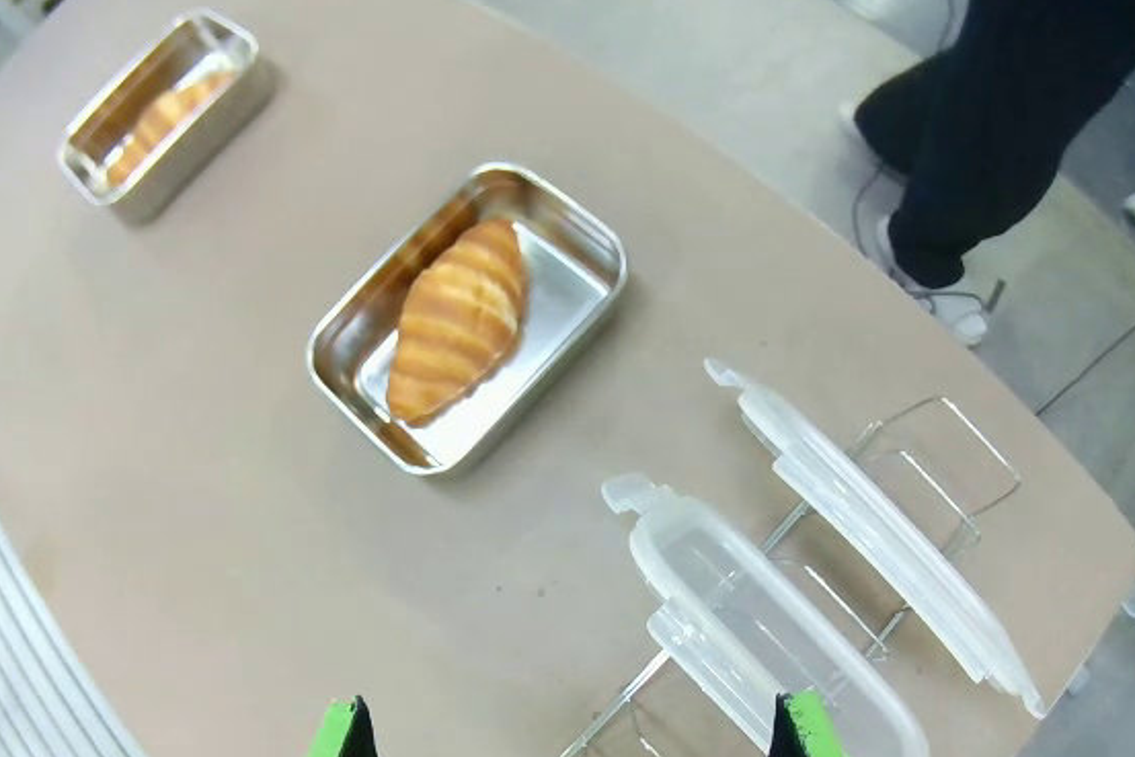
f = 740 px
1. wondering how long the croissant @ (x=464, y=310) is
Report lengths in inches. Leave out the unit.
4.7
